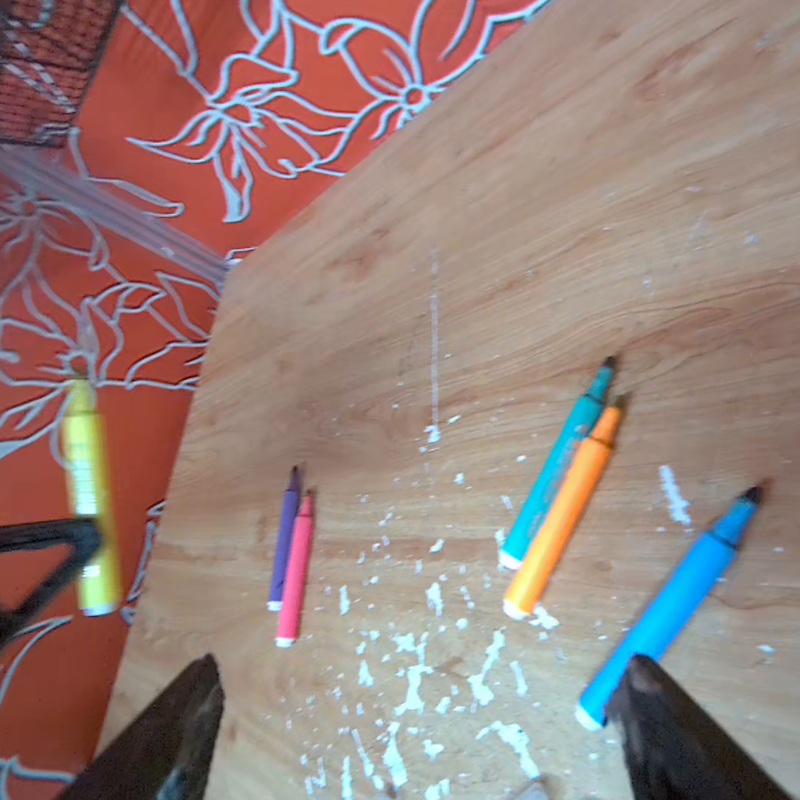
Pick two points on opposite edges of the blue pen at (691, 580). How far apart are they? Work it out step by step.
Actual span ≈ 12.5 cm
Edge pixels: (583, 726), (761, 487)
Span in pixels = √((761 - 583)² + (726 - 487)²) = 298 px
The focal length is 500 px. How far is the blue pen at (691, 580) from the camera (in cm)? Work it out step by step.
Depth = focal length × actual span / span in pixels = 500 × 12.5 / 298 = 21.0 cm
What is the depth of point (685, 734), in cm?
7.2
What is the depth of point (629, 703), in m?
0.09
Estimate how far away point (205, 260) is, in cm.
89.0
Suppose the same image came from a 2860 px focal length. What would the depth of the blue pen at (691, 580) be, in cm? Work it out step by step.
Depth = focal length × actual span / span in pixels = 2860 × 12.5 / 298 = 120.0 cm
